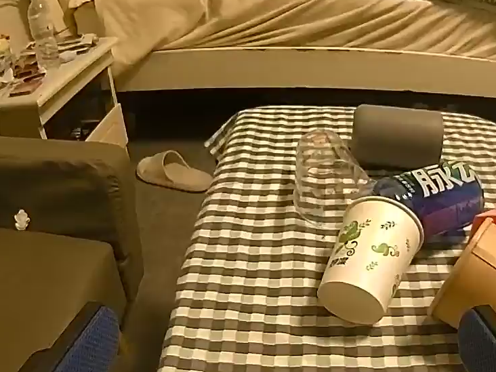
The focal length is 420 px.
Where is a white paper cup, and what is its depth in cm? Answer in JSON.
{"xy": [379, 240], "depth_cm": 30.3}
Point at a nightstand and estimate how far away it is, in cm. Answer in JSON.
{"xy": [55, 108], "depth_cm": 90.9}
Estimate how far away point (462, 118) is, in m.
0.596
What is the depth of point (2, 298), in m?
0.553
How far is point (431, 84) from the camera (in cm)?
130.9
